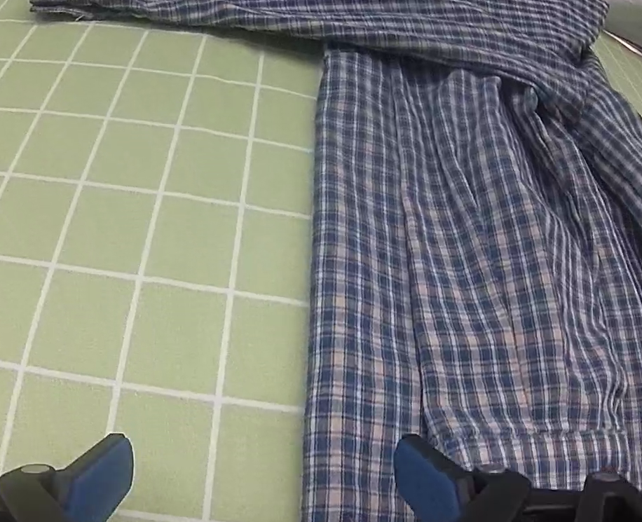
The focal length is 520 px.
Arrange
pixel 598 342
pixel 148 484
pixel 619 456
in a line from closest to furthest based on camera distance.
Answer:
pixel 148 484, pixel 619 456, pixel 598 342

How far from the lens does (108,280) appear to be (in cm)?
19.5

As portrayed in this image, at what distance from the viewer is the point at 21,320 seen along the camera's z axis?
0.175 meters

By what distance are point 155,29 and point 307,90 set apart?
106 mm

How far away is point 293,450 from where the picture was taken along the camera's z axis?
7.03 inches

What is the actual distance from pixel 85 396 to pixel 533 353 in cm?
18.1

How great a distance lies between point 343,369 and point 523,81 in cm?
24.0

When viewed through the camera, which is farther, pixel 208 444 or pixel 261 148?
pixel 261 148

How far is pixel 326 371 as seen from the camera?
0.614ft

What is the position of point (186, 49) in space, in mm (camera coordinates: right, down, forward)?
(-78, -130, 294)

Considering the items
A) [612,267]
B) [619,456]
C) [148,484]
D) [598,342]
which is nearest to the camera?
[148,484]

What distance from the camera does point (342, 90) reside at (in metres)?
0.292

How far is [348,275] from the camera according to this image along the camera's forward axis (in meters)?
0.217

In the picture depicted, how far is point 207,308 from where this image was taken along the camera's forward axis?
201mm

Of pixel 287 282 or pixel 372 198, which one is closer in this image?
pixel 287 282

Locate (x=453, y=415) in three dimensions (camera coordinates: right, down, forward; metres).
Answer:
(0.052, 0.058, 0.191)

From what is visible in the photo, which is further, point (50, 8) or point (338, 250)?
point (50, 8)

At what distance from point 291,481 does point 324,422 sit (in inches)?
0.97

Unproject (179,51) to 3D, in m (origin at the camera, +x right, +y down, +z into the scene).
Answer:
(-0.082, -0.128, 0.291)

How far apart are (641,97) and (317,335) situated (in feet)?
1.739

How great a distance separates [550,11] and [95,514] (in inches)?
18.44

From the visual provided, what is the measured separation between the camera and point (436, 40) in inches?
12.60

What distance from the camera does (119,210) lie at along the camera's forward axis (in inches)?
8.46
